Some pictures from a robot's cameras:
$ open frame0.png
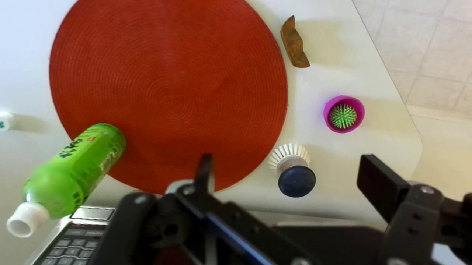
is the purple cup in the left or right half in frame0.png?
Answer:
right
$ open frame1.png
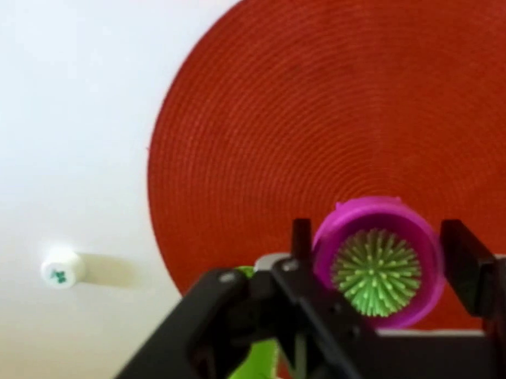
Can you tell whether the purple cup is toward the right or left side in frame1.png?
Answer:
right
